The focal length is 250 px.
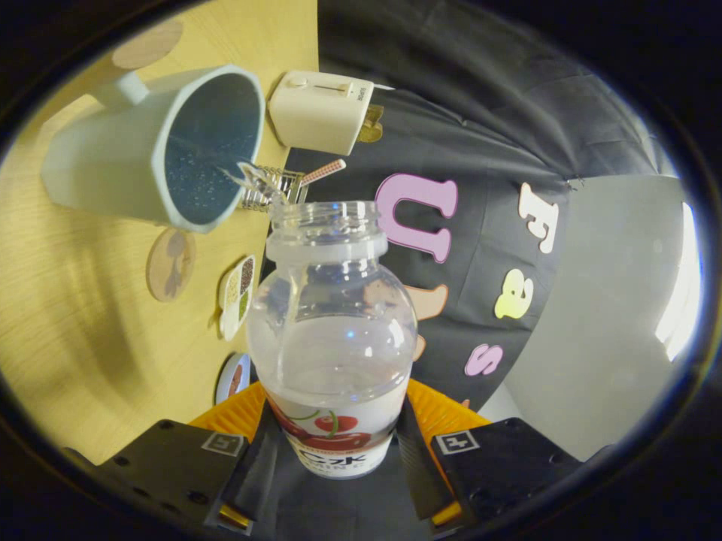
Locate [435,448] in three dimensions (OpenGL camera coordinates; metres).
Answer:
(0.028, -0.072, -0.062)

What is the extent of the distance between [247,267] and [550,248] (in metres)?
1.341

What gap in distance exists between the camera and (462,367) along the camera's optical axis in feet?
3.205

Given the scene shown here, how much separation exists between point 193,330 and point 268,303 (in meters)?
0.254

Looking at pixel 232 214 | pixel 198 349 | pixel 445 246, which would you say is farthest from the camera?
pixel 445 246

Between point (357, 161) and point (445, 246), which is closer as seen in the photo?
point (357, 161)

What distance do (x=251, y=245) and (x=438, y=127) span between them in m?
0.848

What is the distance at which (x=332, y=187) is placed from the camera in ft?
2.399

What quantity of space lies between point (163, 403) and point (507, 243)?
1.172 metres

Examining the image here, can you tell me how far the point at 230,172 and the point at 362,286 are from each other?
0.273 feet

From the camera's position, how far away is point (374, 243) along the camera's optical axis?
0.083 metres

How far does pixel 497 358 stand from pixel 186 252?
132.2cm

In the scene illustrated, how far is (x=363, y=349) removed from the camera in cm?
7.8

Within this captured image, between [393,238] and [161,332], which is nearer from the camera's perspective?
[161,332]

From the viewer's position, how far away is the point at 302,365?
7.6cm

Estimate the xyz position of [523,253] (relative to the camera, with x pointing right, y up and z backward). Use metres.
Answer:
(0.743, 0.096, -0.953)

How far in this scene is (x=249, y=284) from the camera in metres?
0.406

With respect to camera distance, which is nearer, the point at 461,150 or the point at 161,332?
the point at 161,332

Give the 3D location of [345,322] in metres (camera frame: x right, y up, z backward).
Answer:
(-0.005, -0.019, -0.078)

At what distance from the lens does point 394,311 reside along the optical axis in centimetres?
8.7

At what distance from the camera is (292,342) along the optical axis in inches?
3.03

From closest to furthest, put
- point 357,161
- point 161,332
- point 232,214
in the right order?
point 161,332, point 232,214, point 357,161

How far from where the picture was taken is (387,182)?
76.4cm
